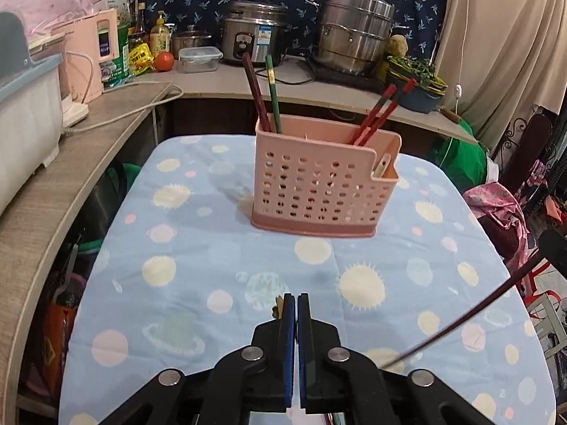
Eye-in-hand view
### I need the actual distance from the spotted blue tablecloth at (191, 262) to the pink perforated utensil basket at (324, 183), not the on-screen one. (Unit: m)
0.192 m.

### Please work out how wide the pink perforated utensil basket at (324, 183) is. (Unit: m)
0.179 m.

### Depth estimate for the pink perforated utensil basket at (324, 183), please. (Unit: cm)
32.1 cm.

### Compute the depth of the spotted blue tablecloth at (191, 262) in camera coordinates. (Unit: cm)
31.9 cm.

